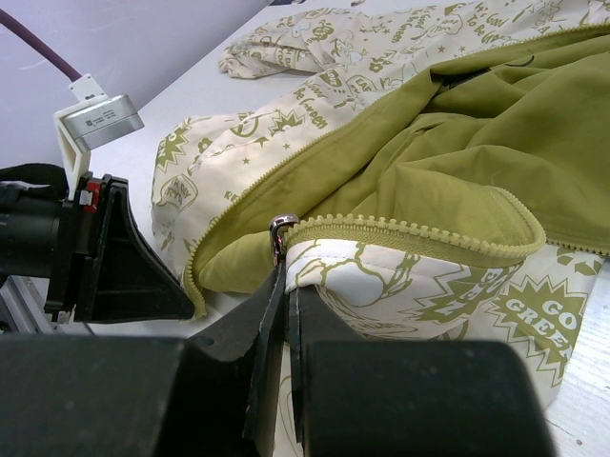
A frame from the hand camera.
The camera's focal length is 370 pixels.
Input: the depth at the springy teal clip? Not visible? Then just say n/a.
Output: n/a
Input: Tell me how far it is between the spot at pixel (220, 341) and the small metal slider seen at (278, 229). Not visible? Then just say n/a.
Output: 6.6 centimeters or so.
